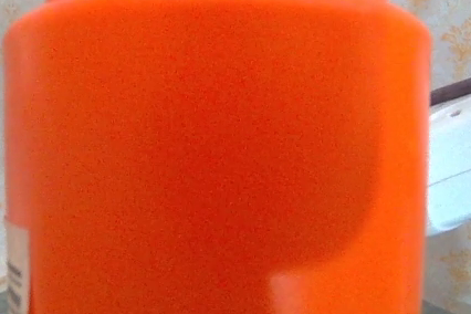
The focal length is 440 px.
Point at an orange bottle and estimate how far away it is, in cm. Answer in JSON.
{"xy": [218, 74], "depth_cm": 4.3}
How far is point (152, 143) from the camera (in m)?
0.043
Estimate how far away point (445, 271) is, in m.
0.635
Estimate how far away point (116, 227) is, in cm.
4.5
